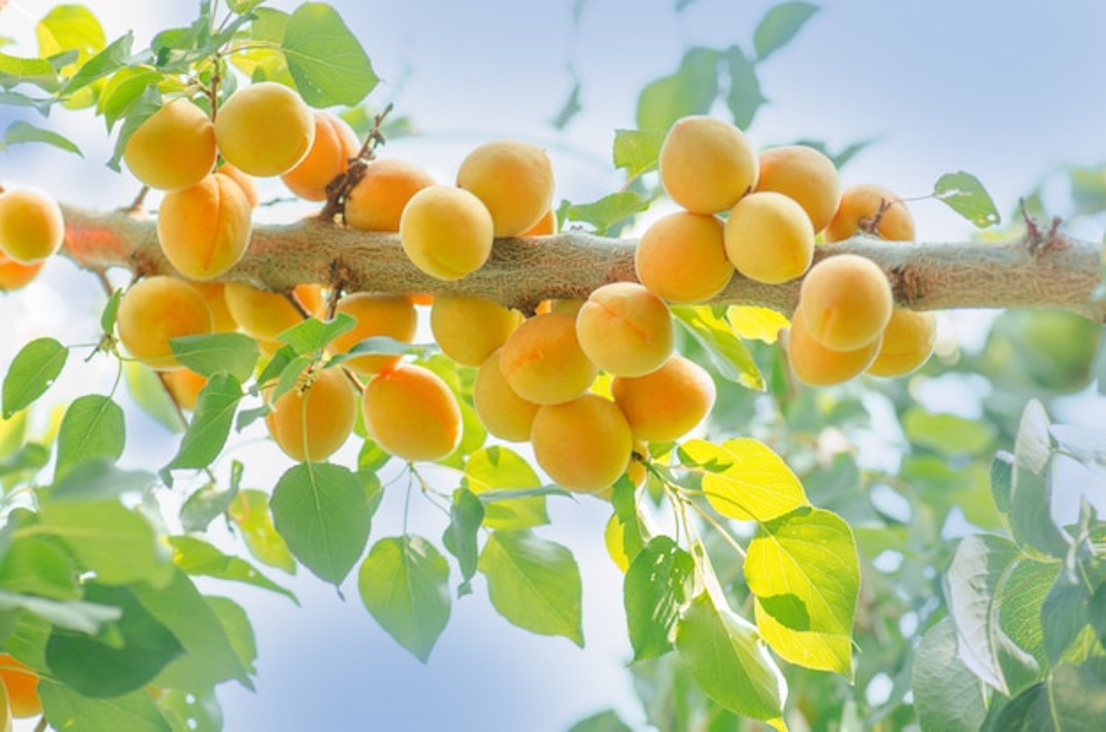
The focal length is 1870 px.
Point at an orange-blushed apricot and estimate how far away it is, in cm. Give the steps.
Location: (707, 165)
Edge pixels: (674, 124), (737, 200)
Apparent span = √((737 - 674)² + (200 - 124)²) = 99 px
Actual span ≈ 4.2 cm
Depth = focal length · actual span / apparent span = 1870 · 4.2 / 99 = 79.3 cm
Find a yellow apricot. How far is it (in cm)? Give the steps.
Location: (205, 227)
Edge pixels: (184, 274), (227, 175)
Apparent span = √((227 - 184)² + (274 - 175)²) = 108 px
Actual span ≈ 4.9 cm
Depth = focal length · actual span / apparent span = 1870 · 4.9 / 108 = 84.8 cm
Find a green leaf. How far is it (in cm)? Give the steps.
Location: (806, 587)
Edge pixels: (794, 511), (818, 669)
Apparent span = √((818 - 794)² + (669 - 511)²) = 160 px
Actual span ≈ 7.3 cm
Depth = focal length · actual span / apparent span = 1870 · 7.3 / 160 = 85.3 cm
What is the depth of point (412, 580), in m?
0.907
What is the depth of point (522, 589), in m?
0.937
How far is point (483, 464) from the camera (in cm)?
95.9
